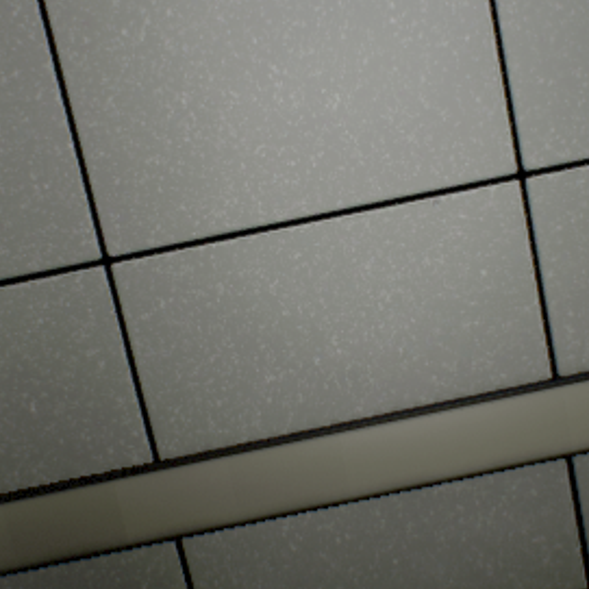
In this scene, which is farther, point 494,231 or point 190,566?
point 190,566

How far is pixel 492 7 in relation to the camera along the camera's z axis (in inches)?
54.8

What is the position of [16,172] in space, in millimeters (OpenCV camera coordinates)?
(-587, -266, 1492)

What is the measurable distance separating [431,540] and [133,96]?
1.20m

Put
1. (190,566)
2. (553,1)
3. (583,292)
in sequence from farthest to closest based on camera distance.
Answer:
(190,566) → (583,292) → (553,1)

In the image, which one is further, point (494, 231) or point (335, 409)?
point (335, 409)

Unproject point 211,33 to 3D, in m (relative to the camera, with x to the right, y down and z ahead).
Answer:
(-0.17, -0.55, 1.42)

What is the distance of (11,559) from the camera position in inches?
64.3

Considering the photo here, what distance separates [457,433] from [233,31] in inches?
39.1

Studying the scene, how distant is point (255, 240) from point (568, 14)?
0.82m

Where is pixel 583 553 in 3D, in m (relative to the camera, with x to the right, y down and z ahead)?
(0.68, 0.60, 1.67)

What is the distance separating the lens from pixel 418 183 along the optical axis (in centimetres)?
148

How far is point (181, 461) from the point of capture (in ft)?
5.17

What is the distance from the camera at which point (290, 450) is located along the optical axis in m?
1.57

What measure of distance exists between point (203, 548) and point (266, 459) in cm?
29

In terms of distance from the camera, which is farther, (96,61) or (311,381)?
(311,381)

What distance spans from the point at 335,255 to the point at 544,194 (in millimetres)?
475

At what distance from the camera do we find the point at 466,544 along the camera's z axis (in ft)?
5.46

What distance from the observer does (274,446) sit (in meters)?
1.56

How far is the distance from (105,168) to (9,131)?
21cm

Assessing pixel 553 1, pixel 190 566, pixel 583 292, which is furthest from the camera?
pixel 190 566

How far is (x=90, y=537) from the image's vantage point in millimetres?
1620

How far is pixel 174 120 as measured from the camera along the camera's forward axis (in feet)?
4.79
